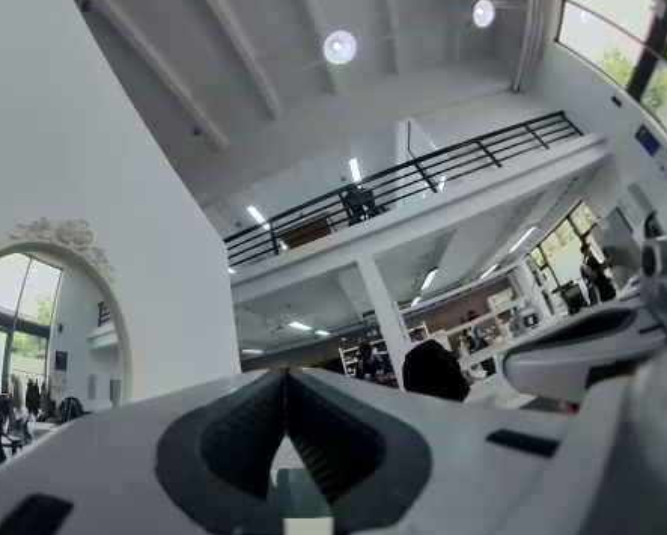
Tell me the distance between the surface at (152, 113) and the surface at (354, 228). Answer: Approximately 4.32 m.
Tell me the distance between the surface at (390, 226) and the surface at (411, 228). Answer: Approximately 0.29 m.
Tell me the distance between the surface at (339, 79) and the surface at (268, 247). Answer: Approximately 3.53 m.
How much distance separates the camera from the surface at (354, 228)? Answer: Around 3.25 m.
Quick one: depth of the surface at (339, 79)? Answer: The camera is 3.58 m from the surface at (339, 79).
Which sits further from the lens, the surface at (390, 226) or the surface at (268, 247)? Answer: Probably the surface at (268, 247).
